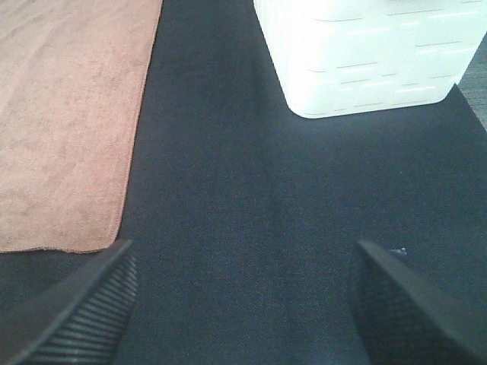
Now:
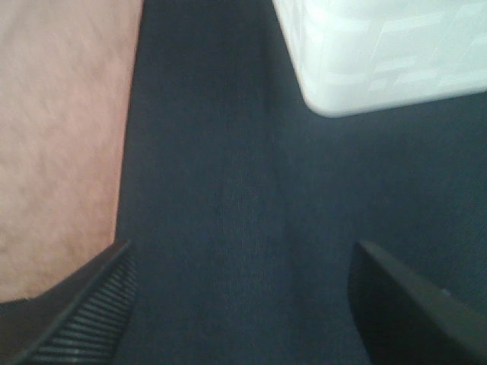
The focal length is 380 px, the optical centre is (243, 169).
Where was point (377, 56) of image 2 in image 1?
[344, 59]
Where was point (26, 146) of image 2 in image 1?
[50, 135]
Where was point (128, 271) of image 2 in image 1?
on the gripper
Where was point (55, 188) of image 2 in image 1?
[74, 169]
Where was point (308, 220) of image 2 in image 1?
[291, 192]
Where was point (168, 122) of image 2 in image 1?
[175, 120]
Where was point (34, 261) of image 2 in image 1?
[50, 225]
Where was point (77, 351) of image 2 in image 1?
on the gripper
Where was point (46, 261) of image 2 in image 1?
[61, 224]
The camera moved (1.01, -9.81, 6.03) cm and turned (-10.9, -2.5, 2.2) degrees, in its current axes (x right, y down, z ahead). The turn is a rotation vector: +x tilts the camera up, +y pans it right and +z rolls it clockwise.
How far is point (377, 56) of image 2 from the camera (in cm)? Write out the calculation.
Same point in image 1: (344, 59)
Lens distortion: small
Corrected for the turn = (344, 59) rotated by (10.9, 2.5, -2.2) degrees = (365, -32)
Parallax in y = -32 − 56 = -88 px
Pixels from centre = -32 − 169 = -201 px
Depth = (focal length × move down − pixels from centre × move ahead) / parallax = (380 × (-9.81) − (-201) × 6.03) / (-88) = (-3727.8 − (-1212.03)) / (-88) = -2515.77 / (-88) = 28.6 cm
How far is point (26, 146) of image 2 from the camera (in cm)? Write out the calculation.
Same point in image 1: (50, 135)
Lens distortion: small
Corrected for the turn = (50, 135) rotated by (10.9, 2.5, -2.2) degrees = (62, 69)
Parallax in y = 69 − 146 = -77 px
Pixels from centre = 69 − 169 = -100 px
Depth = (focal length × move down − pixels from centre × move ahead) / parallax = (380 × (-9.81) − (-100) × 6.03) / (-77) = (-3727.8 − (-603)) / (-77) = -3124.8 / (-77) = 40.6 cm
